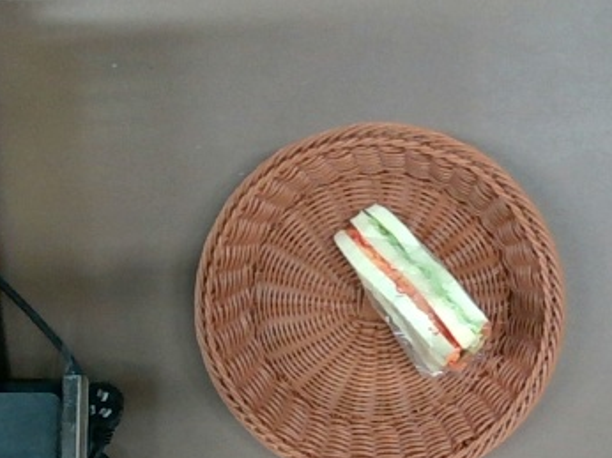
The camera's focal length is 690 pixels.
Query: Would a photo of the sandwich @ column 430, row 308 taken from the same distance as one of the basket @ column 305, row 361 show it larger?
a. yes b. no
Result: b. no
Query: If a slot were cut just big enough for the basket @ column 305, row 361 to pass through lying flat, could the sandwich @ column 430, row 308 also pass through it?
a. no b. yes
Result: b. yes
